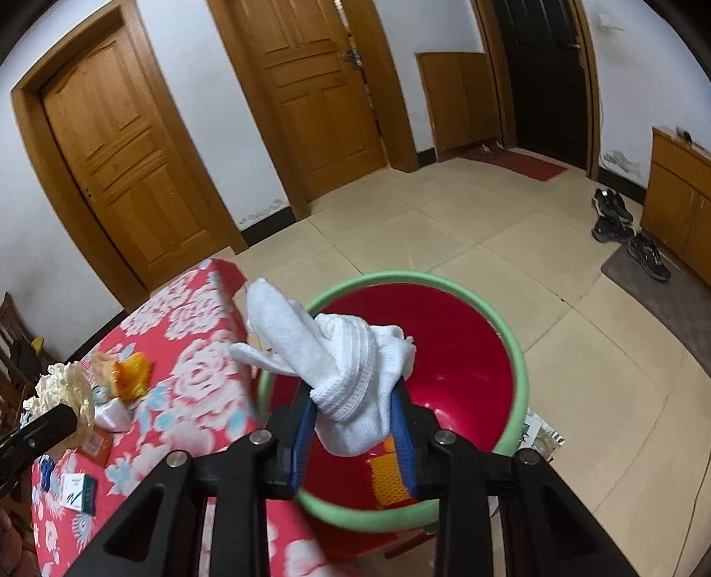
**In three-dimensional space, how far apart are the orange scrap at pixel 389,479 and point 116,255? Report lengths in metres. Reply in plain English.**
Estimated: 2.1 metres.

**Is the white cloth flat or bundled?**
The white cloth is bundled up.

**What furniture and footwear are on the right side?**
a wooden cabinet and dark shoes

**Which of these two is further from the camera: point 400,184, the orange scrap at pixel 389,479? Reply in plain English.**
point 400,184

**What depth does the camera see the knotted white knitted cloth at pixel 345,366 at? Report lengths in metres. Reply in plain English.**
The camera is 0.1 metres from the knotted white knitted cloth at pixel 345,366.

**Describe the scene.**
A gripper holds a bundled white cloth over a round red container with a green rim, beside a table with a red floral cover and assorted small items. The room has a beige tiled floor, white walls and wooden doors. Dark shoes sit on the floor near a wooden cabinet.

